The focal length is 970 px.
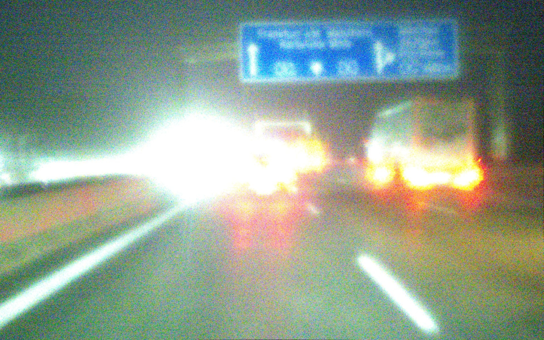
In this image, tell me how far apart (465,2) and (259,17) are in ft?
40.1

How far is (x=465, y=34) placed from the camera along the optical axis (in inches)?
2272

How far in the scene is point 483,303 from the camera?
10.4 meters

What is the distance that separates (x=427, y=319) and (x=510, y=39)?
5029 cm

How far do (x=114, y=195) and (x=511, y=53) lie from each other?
39557mm

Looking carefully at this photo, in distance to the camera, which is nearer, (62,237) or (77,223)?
(62,237)

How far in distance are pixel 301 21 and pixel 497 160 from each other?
71.9 feet

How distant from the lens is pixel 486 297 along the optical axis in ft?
36.0

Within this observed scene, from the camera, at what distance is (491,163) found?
127 ft

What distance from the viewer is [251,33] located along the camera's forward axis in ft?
189

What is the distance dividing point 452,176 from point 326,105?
776 inches

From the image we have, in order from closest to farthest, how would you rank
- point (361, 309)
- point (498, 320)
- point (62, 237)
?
point (498, 320) → point (361, 309) → point (62, 237)

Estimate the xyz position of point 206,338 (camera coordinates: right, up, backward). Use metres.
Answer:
(-0.54, -1.46, -8.29)

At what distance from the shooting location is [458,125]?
3889 cm

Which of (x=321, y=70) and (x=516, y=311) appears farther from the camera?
(x=321, y=70)

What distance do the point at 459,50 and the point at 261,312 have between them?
50280 mm

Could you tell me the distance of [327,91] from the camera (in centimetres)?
5778

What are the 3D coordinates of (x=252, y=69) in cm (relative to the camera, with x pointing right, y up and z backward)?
(-102, 572, -5767)

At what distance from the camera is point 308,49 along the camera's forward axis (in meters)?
57.7

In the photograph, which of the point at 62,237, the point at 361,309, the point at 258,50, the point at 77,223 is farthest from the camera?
the point at 258,50

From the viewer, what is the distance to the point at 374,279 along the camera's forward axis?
42.1 ft

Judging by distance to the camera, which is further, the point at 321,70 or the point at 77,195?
the point at 321,70

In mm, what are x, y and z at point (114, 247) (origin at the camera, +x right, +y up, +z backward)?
(-2578, -1331, -16021)
